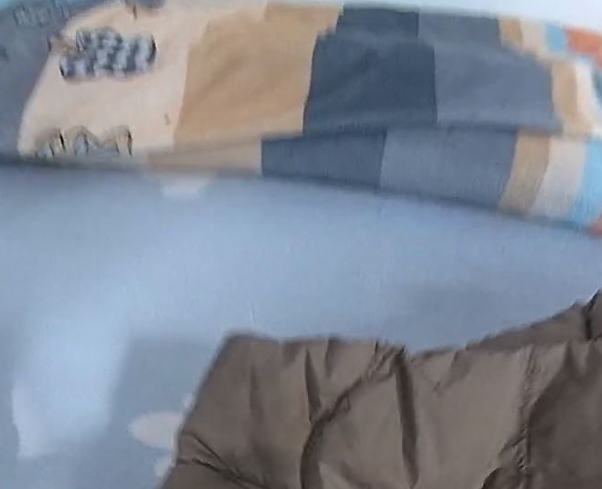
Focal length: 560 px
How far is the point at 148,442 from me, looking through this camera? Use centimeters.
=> approx. 28 centimetres
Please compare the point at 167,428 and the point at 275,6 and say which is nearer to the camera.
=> the point at 167,428
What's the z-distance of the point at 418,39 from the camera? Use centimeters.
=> approx. 53 centimetres
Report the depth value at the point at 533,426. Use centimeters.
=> approx. 18 centimetres
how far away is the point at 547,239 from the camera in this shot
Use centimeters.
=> approx. 47 centimetres
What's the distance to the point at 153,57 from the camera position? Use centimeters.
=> approx. 51 centimetres
